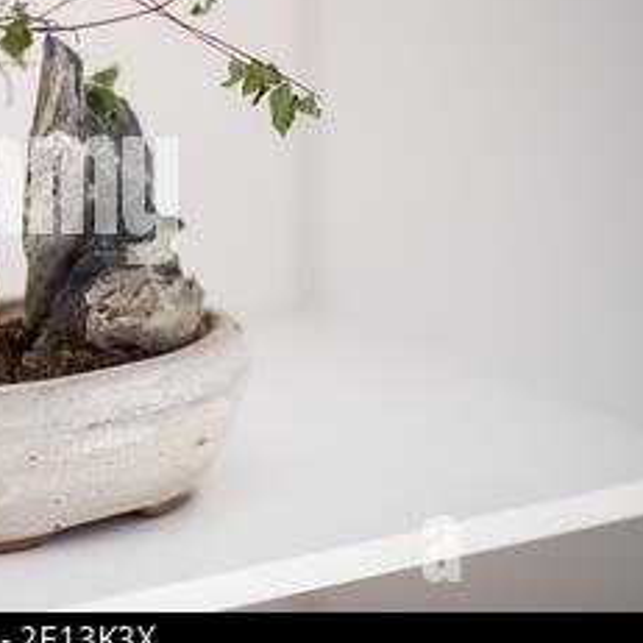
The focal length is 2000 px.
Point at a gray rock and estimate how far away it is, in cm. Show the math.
Position in the image: (98, 226)
Edge pixels: (51, 37), (129, 346)
Size in pixels = sqrt((129 - 51)**2 + (346 - 37)**2) = 319 px
Real size ~ 13.6 cm
Depth = focal length * real size / size in pixels = 2000 * 13.6 / 319 = 85.3 cm
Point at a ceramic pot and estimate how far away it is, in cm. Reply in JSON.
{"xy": [15, 441], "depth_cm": 79.8}
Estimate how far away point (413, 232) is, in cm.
108.7
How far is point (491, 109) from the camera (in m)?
1.009
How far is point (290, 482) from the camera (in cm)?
91.0
